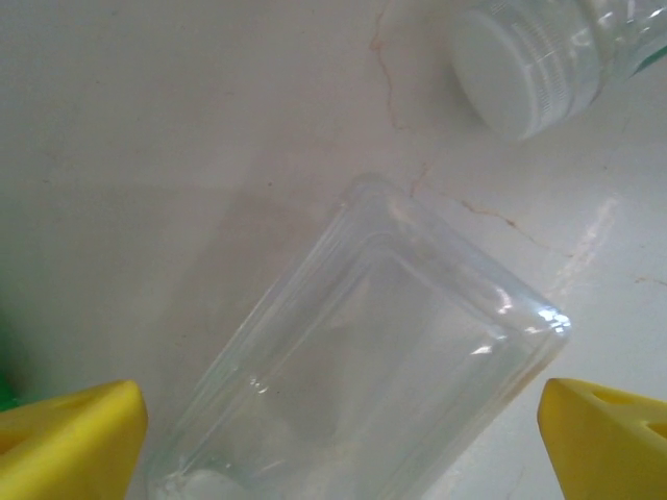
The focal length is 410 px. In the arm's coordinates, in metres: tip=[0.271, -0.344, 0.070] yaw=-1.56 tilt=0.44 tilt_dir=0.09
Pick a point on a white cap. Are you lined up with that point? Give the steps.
White cap: at (524, 54)
Spot straight below the gripper: (346, 347)
Gap right in the image ≈ 0.047 m
Gap up in the image ≈ 0.081 m
Image right, in the arm's axes = (cos(yaw), sin(yaw)) = (cos(-1.56), sin(-1.56)) = (0.011, -1.000)
Image up, in the arm's axes = (-sin(yaw), cos(yaw)) = (1.000, 0.011)
Move = gap right · image right + gap up · image up = 0.047 · (0.011, -1.000) + 0.081 · (1.000, 0.011) = (0.082, -0.046) m
Target = tip + move = (0.271, -0.344) + (0.082, -0.046) = (0.353, -0.390) m
Distance to move = √(0.082² + (-0.046)²) = 0.094 m
Lined up (within 0.02 m)? 0.094 ≥ 0.02, so no
